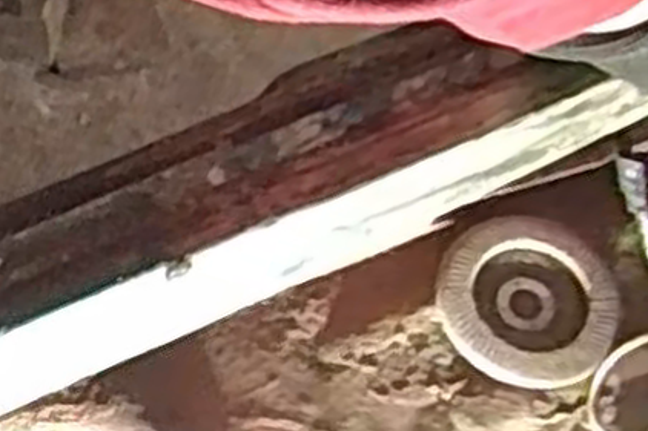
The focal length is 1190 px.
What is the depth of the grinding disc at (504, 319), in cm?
56.6
